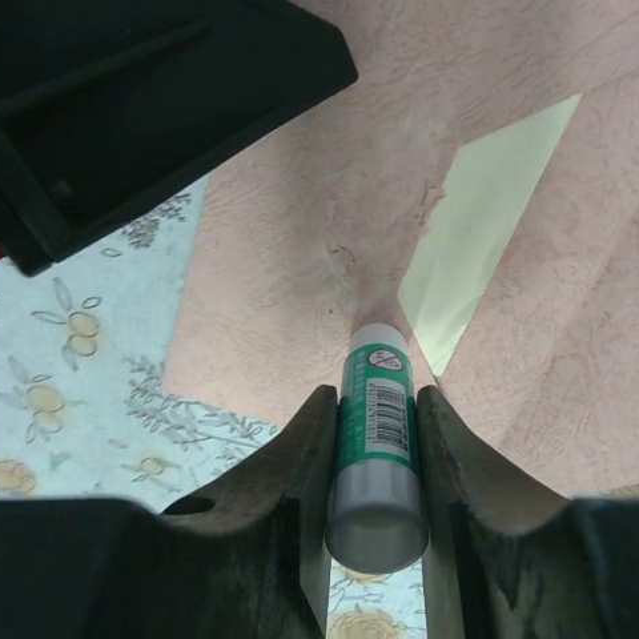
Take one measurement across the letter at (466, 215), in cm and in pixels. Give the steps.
True size ≈ 2.3 cm
Edge pixels: (438, 201), (512, 237)
Apparent size = √((512 − 438)² + (237 − 201)²) = 82 px
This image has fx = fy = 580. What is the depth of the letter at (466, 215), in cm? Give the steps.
Depth = focal length × true size ÷ apparent size = 580 × 2.3 ÷ 82 = 16.3 cm
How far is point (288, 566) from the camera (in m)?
0.07
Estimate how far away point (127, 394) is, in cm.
19.4
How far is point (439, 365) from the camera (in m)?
0.18
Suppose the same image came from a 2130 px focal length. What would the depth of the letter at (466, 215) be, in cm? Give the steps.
Depth = focal length × true size ÷ apparent size = 2130 × 2.3 ÷ 82 = 59.7 cm
